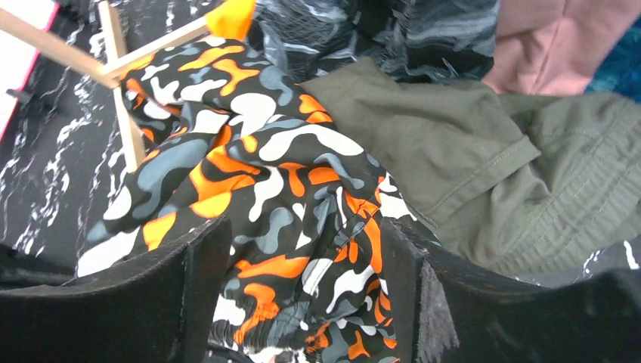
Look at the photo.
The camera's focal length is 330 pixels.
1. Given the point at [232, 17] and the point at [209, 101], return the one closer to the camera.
The point at [209, 101].
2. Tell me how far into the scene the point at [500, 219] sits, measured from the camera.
9.8 inches.
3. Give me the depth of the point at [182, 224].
8.6 inches.
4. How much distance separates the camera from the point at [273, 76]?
11.1 inches.
